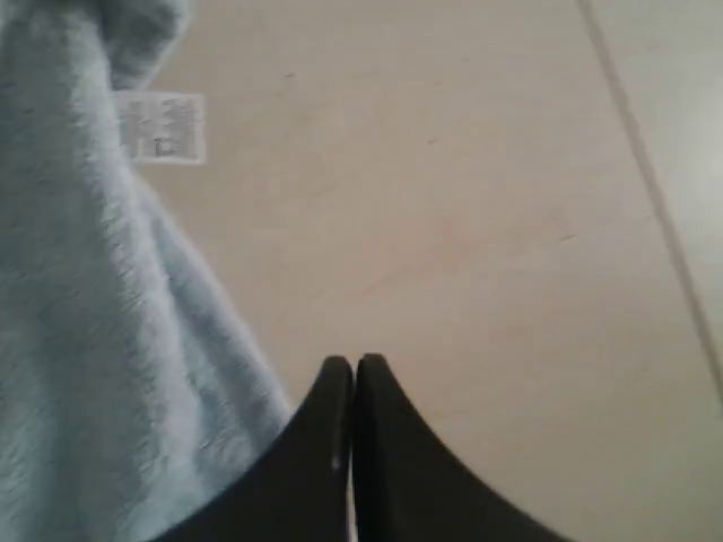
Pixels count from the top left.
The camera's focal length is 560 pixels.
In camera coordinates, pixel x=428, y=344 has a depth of 26.7 centimeters.
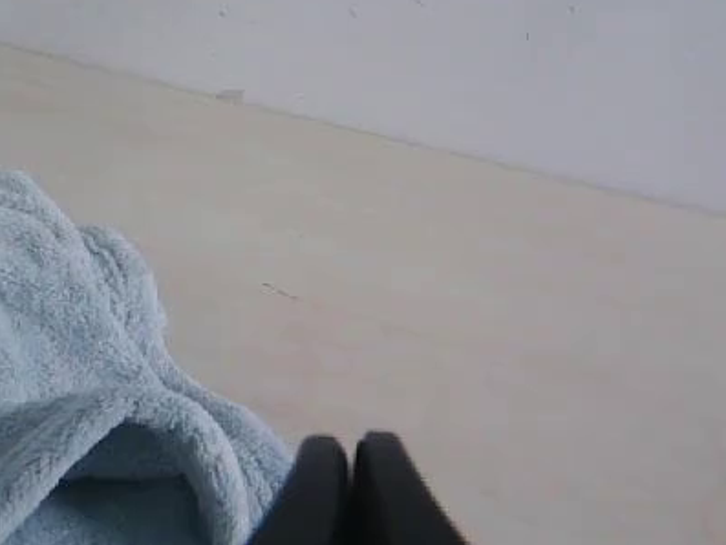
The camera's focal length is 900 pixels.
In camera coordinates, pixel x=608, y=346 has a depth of 49.2 centimeters.
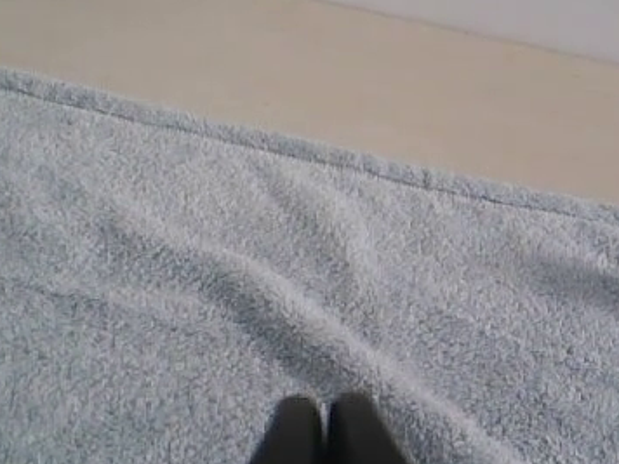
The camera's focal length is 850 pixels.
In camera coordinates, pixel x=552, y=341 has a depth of 38.3 centimeters.
